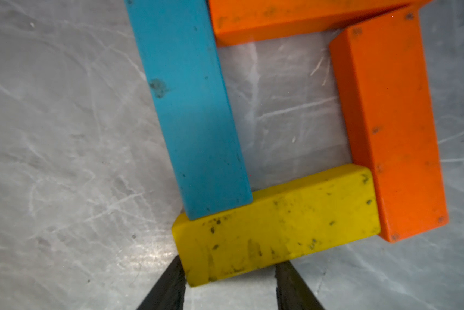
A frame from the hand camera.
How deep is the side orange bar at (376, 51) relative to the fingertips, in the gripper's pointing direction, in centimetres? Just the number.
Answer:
2.2
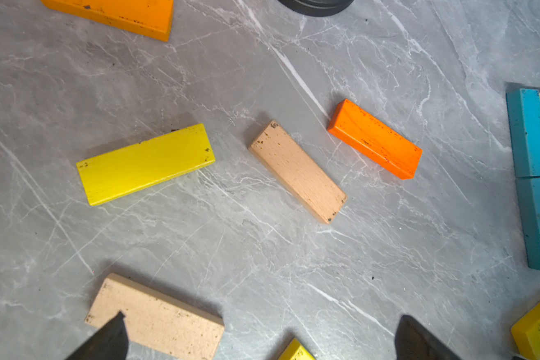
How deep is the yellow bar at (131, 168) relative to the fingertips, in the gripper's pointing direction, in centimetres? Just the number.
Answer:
11.2
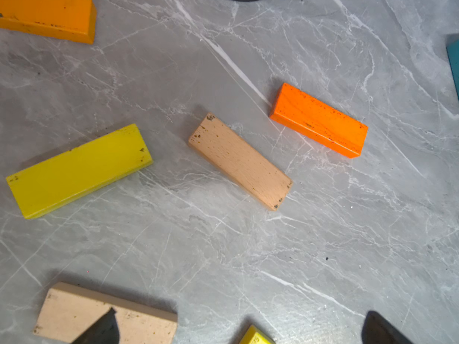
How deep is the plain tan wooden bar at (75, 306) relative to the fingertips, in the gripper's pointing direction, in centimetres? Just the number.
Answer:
5.4
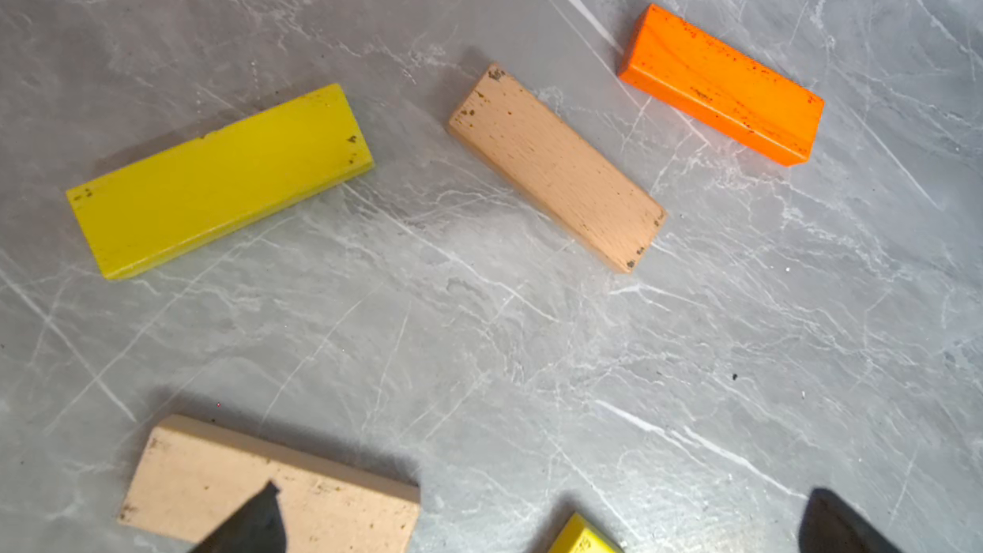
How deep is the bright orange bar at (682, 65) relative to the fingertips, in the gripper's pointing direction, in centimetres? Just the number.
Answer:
16.0
